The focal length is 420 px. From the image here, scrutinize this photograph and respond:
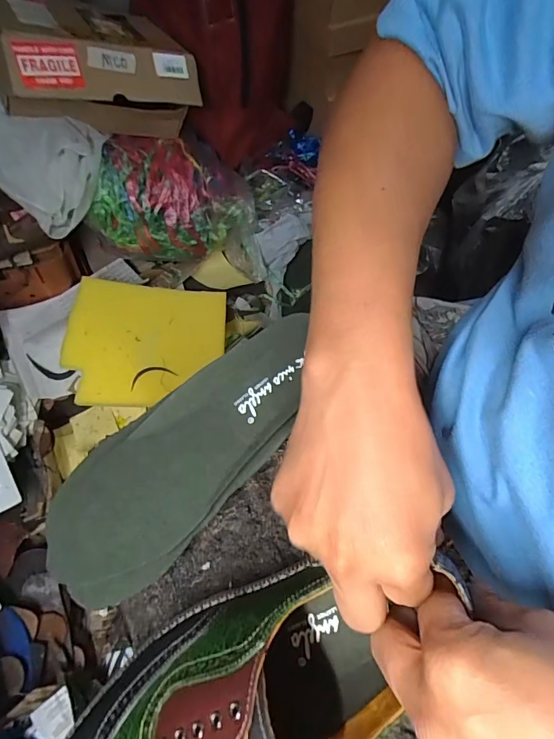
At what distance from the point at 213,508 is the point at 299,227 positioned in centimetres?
66.8

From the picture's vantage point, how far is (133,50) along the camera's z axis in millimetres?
581

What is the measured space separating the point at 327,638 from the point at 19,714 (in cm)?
55.2

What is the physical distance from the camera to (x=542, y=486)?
0.219 m

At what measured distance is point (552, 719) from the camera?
142mm

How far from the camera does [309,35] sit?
2.232ft

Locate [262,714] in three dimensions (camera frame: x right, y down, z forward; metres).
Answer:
(-0.007, 0.153, 0.183)

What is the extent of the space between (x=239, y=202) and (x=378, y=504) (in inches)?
26.22

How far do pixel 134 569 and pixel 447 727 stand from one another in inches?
8.44

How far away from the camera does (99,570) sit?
30.2 cm

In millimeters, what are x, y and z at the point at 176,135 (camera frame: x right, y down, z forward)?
(-175, -407, 722)

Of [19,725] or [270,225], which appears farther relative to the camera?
[270,225]

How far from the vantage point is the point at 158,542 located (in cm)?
29.5

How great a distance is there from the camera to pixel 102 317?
2.417 feet

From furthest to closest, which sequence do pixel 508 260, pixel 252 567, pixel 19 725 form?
1. pixel 508 260
2. pixel 19 725
3. pixel 252 567

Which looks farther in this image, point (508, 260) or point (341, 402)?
point (508, 260)

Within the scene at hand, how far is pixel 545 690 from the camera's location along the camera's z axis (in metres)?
0.147

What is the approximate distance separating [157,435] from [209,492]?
0.201ft

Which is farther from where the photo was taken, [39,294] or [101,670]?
[39,294]

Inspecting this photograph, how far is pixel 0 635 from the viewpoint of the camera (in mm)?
588

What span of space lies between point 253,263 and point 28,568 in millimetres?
642

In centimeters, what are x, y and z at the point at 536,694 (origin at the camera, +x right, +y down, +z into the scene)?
(9.2, 11.5, 14.8)

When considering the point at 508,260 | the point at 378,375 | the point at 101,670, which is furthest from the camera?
the point at 508,260
